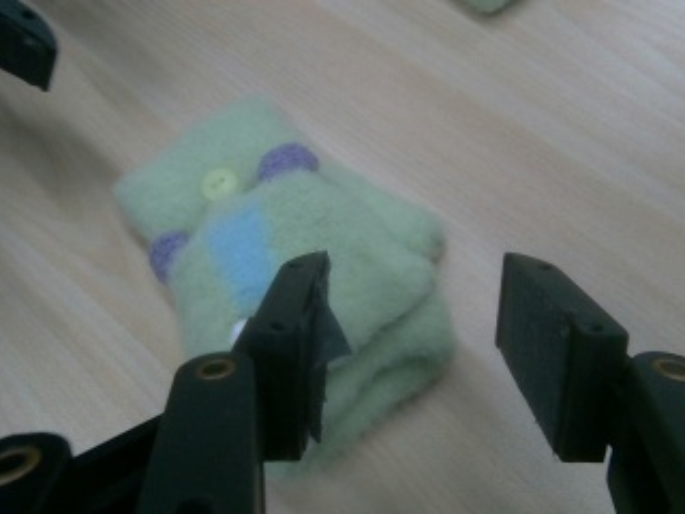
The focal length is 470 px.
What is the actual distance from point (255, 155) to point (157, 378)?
76 millimetres

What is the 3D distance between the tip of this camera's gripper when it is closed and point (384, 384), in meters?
0.031

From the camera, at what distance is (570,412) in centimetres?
7.0

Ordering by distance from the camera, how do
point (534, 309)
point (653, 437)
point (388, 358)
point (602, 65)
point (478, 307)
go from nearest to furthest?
point (653, 437) < point (534, 309) < point (388, 358) < point (478, 307) < point (602, 65)

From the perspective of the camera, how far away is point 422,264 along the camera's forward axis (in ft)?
0.410

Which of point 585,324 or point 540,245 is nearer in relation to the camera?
point 585,324

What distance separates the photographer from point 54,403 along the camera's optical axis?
148 mm

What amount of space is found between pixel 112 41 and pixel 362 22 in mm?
109

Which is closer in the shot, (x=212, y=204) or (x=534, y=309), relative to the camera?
(x=534, y=309)

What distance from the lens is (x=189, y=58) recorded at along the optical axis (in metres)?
0.197

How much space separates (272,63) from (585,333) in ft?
0.544

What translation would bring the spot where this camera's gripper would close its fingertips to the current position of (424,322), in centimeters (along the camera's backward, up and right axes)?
(-1.0, -1.1, 0.6)

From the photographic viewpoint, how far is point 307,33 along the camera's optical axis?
194 millimetres

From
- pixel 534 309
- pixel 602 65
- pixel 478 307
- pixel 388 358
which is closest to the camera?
pixel 534 309

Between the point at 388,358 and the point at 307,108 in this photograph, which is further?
the point at 307,108

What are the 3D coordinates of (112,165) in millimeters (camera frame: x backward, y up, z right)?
(-181, 34, -87)

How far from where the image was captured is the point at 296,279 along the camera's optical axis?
8.8 centimetres

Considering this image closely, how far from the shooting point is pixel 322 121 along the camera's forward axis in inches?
6.93

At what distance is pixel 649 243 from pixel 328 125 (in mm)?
117

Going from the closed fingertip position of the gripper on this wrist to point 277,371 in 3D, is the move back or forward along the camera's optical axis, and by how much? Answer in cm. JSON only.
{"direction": "back", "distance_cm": 4.0}

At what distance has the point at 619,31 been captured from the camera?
0.567 feet

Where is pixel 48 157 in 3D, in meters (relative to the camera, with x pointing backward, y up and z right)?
(-0.187, 0.039, -0.114)

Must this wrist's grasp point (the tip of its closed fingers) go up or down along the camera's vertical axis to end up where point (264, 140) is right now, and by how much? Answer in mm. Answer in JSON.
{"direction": "up", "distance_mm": 44}

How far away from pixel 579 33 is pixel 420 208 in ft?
0.326

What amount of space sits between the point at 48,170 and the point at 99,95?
0.123ft

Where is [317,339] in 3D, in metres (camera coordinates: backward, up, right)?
(-0.085, -0.015, -0.004)

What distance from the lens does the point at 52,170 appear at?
0.184 meters
